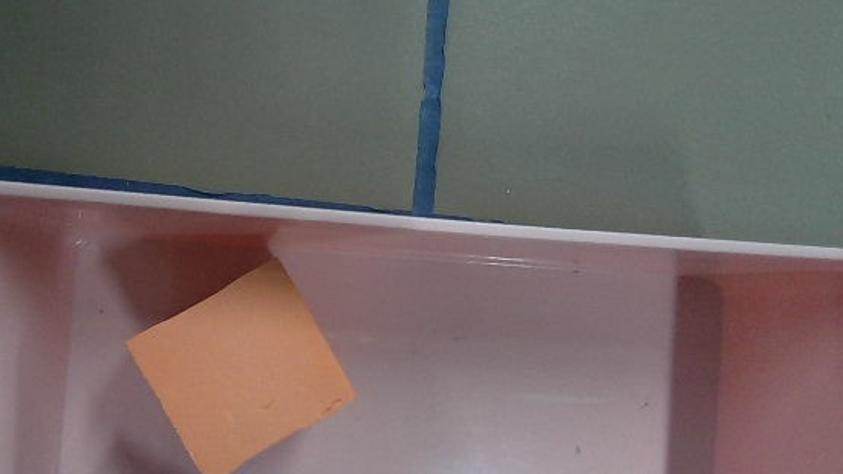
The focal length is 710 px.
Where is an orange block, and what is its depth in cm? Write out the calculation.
Position in the image: (242, 370)
Opposite edges: (166, 414), (317, 326)
Apparent size = sqrt((317 - 166)^2 + (414 - 326)^2) = 175 px
Physical size ≈ 6.3 cm
Depth = focal length * physical size / apparent size = 710 * 6.3 / 175 = 25.6 cm
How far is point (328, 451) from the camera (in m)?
0.32
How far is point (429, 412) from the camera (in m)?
0.33
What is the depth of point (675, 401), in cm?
34.4
